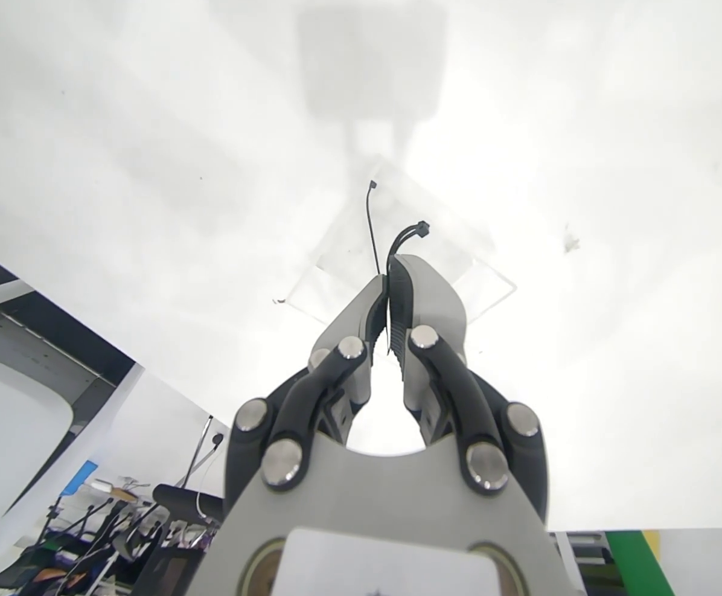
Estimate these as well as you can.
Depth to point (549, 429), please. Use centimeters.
26.3 centimeters or so.
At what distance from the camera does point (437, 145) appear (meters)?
It's roughly 0.134 meters from the lens.
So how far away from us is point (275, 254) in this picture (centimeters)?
Somewhere near 20.2 centimeters.
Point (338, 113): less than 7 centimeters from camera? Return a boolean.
False
